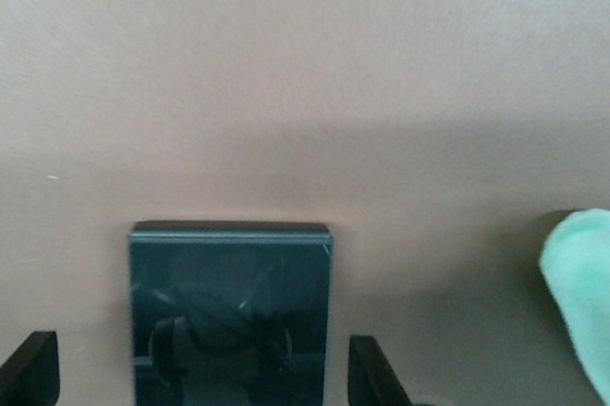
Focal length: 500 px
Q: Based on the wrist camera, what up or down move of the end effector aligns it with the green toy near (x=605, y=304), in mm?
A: 18 up
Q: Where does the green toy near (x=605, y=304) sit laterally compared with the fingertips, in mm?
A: 125 right
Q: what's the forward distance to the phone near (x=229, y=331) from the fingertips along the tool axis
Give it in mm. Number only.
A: 16
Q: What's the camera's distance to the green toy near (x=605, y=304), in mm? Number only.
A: 153
